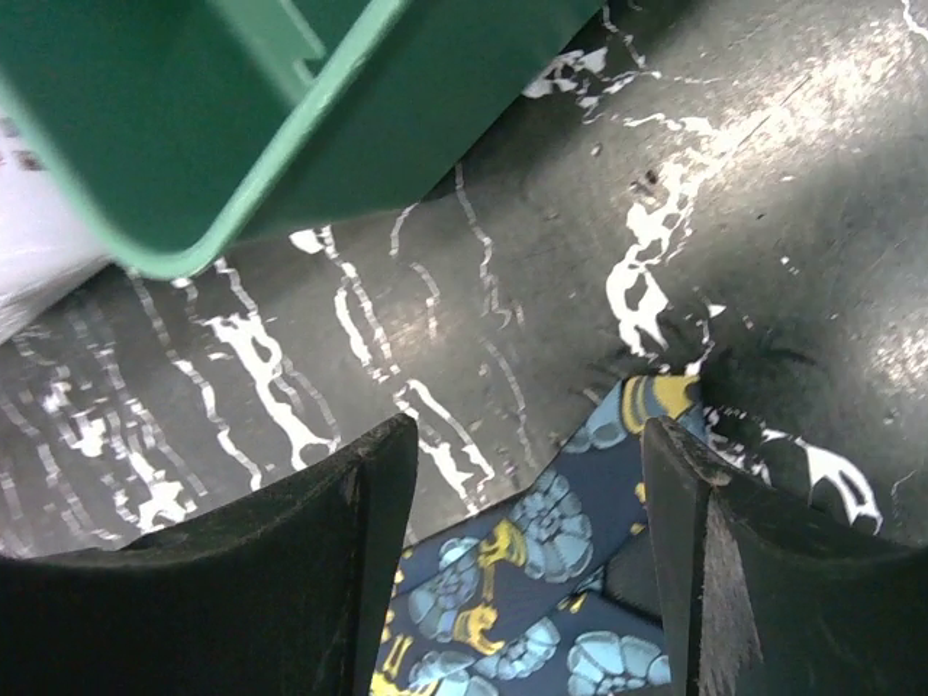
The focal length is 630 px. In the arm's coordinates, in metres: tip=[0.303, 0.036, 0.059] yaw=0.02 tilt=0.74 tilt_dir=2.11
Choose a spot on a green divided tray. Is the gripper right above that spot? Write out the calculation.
Green divided tray: at (226, 119)
Going straight down, the gripper lands at: (595, 376)
Offset right in the picture ~ -0.101 m
Offset up in the picture ~ 0.075 m
Picture right, in the arm's axes = (cos(yaw), sin(yaw)) = (cos(0.02), sin(0.02)) = (1.000, 0.020)
Picture up, in the arm's axes = (-sin(yaw), cos(yaw)) = (-0.020, 1.000)
Move = offset right * picture right + offset up * picture up = -0.101 * (1.000, 0.020) + 0.075 * (-0.020, 1.000) = (-0.103, 0.073) m
Goal = tip + move = (0.303, 0.036) + (-0.103, 0.073) = (0.200, 0.109) m
Length of the move = sqrt((-0.103)**2 + 0.073**2) = 0.126 m
Lined up (within 0.02 m)? 0.126 >= 0.02, so no
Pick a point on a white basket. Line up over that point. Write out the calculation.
White basket: at (22, 253)
Going straight down, the gripper lands at: (595, 376)
Offset right in the picture ~ -0.165 m
Offset up in the picture ~ 0.036 m
Picture right, in the arm's axes = (cos(yaw), sin(yaw)) = (cos(0.02), sin(0.02)) = (1.000, 0.020)
Picture up, in the arm's axes = (-sin(yaw), cos(yaw)) = (-0.020, 1.000)
Move = offset right * picture right + offset up * picture up = -0.165 * (1.000, 0.020) + 0.036 * (-0.020, 1.000) = (-0.166, 0.033) m
Goal = tip + move = (0.303, 0.036) + (-0.166, 0.033) = (0.137, 0.069) m
Length of the move = sqrt((-0.166)**2 + 0.033**2) = 0.169 m
Lined up already (within 0.02 m)? 0.169 >= 0.02, so no
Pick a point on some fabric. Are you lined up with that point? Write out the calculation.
Fabric: at (505, 627)
Going straight down, the gripper lands at: (595, 376)
Offset right in the picture ~ -0.025 m
Offset up in the picture ~ -0.086 m
Picture right, in the arm's axes = (cos(yaw), sin(yaw)) = (cos(0.02), sin(0.02)) = (1.000, 0.020)
Picture up, in the arm's axes = (-sin(yaw), cos(yaw)) = (-0.020, 1.000)
Move = offset right * picture right + offset up * picture up = -0.025 * (1.000, 0.020) + (-0.086) * (-0.020, 1.000) = (-0.023, -0.086) m
Goal = tip + move = (0.303, 0.036) + (-0.023, -0.086) = (0.280, -0.050) m
Length of the move = sqrt((-0.023)**2 + (-0.086)**2) = 0.089 m
Lined up (within 0.02 m)? 0.089 >= 0.02, so no
